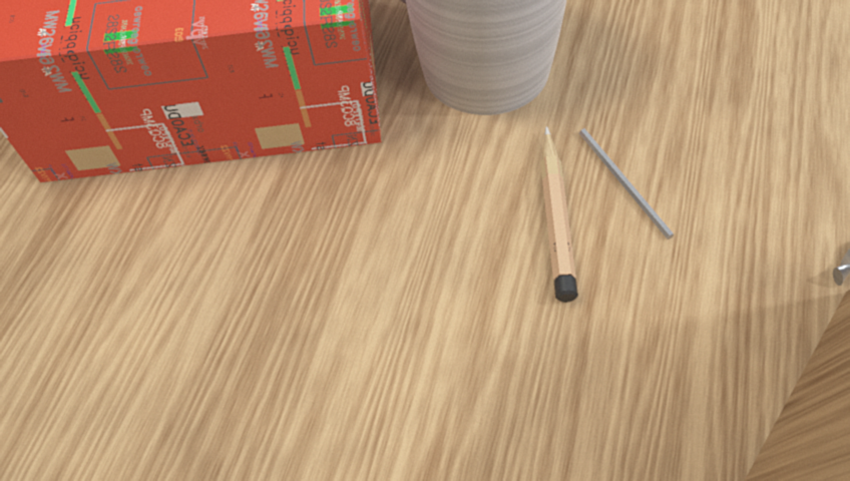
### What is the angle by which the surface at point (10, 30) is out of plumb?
90°.

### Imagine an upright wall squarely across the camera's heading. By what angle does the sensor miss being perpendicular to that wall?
33°.

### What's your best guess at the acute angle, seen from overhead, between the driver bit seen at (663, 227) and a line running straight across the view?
63°.

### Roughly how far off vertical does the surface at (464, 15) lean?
2°.

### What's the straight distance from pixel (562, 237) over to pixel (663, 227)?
4.2 centimetres.

